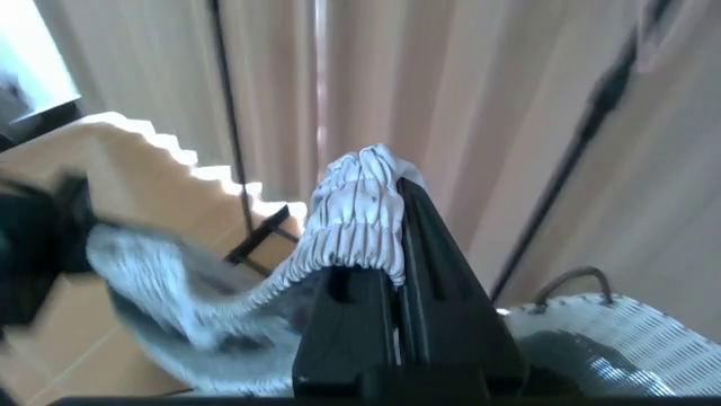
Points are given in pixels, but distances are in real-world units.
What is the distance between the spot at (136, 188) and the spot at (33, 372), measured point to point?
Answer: Somewhere around 0.636 metres.
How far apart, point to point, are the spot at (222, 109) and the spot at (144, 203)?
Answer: Looks like 0.470 metres.
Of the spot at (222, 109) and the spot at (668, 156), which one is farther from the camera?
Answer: The more distant is the spot at (222, 109).
